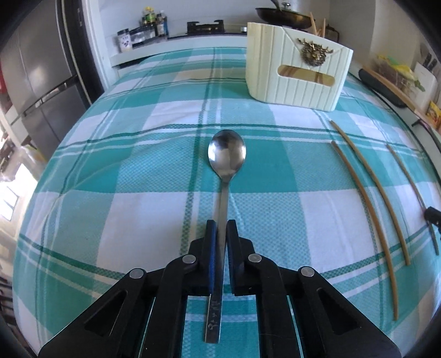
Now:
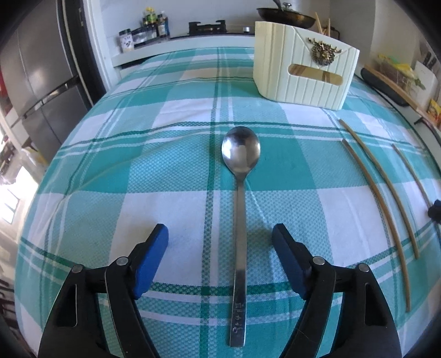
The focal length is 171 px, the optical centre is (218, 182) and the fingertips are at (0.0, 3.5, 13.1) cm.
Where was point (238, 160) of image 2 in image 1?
[222, 163]
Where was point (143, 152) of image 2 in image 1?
[132, 154]
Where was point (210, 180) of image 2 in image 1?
[192, 182]
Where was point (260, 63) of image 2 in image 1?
[251, 64]
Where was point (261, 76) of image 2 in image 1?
[251, 77]
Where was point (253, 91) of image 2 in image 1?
[244, 92]
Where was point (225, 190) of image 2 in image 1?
[205, 191]
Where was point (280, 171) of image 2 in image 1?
[263, 173]
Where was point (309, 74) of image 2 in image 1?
[301, 75]
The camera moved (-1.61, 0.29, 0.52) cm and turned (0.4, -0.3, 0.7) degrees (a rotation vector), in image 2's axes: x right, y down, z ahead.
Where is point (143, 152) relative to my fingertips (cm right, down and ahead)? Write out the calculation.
Same point in image 1: (132, 154)
Lens distortion: too large to triangulate
Depth by eye: about 17.4 cm
Right of the camera: about -8.4 cm
Down from the camera: about -3.3 cm
From the fingertips = (right, down, depth) - fingertips = (-8.4, -3.3, 17.4) - (0.0, 3.5, 13.1) = (-8.4, -6.8, 4.3) cm
Between the fingers? no
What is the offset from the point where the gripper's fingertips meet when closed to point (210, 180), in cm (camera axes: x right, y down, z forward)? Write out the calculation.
Same point in image 1: (192, 182)
Lens distortion: small
With the camera's turn undone = (192, 182) rotated by (-0.4, 0.3, -0.7) degrees = (193, 184)
Disparity in x = 193 - 210 = -17 px
Pixels from centre = 193 - 218 = -25 px
Depth = (focal length * move right - pixels from centre * move ahead) / disparity = (171 * (-1.61) - (-25) * 0.52) / (-17) = (-275.31 - (-13)) / (-17) = -262.31 / (-17) = 15.4 cm
Right of the camera = (x - centre x) * depth / focal length = (210 - 218) * 15.4 / 171 = -0.7 cm
Down from the camera = (y - centre y) * depth / focal length = (180 - 182) * 15.4 / 171 = -0.2 cm
From the fingertips = (right, down, depth) - fingertips = (-0.7, -0.2, 15.4) - (0.0, 3.5, 13.1) = (-0.7, -3.7, 2.3) cm
Between the fingers? no
